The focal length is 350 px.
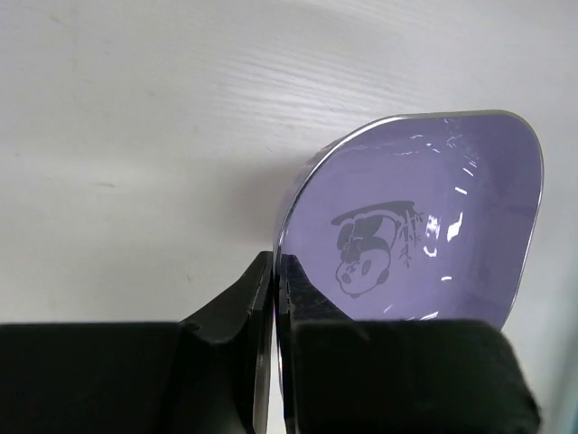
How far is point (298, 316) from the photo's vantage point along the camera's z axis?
3.17 inches

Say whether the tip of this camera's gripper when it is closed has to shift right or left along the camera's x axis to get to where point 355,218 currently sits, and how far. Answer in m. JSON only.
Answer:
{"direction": "right", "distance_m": 0.034}

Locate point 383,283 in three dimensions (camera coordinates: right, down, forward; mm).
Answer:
(46, 31, 176)

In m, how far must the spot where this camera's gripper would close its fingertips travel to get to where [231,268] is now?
0.11

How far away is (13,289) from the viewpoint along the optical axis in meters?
0.23

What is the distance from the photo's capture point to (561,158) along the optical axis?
0.982ft

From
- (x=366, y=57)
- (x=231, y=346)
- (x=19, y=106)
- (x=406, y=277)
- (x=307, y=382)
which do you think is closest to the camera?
(x=307, y=382)

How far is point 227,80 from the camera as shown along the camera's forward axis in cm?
23.1

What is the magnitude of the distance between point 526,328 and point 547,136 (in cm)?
17.3

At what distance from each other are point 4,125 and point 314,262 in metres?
0.20

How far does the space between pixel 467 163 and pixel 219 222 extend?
0.16 metres

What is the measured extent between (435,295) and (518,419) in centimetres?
16.4

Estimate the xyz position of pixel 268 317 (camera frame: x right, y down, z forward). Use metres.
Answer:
(-0.007, 0.031, 0.115)

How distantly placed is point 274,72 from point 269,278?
166 millimetres

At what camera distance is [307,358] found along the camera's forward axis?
3.2 cm

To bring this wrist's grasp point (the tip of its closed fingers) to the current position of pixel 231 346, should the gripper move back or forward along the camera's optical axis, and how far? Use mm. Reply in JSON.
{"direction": "back", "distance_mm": 96}

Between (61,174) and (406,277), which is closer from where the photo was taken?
(406,277)

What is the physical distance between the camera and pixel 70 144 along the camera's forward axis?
0.22m

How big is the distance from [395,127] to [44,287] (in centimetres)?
23.5

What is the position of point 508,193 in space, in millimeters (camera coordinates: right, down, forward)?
(96, -13, 154)

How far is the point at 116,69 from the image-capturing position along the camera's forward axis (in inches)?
8.50

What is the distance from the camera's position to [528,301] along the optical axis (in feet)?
1.05

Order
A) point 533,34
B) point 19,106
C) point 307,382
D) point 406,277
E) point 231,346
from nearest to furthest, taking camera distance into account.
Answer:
point 307,382
point 231,346
point 406,277
point 19,106
point 533,34

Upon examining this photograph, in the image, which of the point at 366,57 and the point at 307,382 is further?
the point at 366,57

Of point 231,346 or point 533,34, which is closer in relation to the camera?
point 231,346

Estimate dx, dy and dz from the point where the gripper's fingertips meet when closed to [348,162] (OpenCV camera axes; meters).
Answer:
(0.029, -0.041, -0.004)

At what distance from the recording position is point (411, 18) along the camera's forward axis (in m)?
0.25
